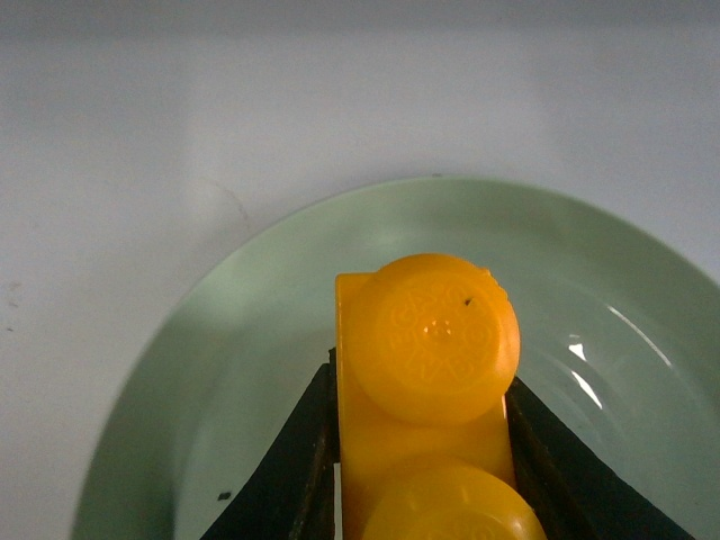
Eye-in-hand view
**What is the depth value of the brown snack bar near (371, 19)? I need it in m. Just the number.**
Not visible

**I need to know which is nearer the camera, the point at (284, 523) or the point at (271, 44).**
point at (284, 523)

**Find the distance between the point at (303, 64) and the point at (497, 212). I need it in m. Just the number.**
0.099

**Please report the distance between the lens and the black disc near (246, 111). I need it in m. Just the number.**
Not in frame

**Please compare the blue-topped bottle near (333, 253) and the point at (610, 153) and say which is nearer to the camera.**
Not in the image

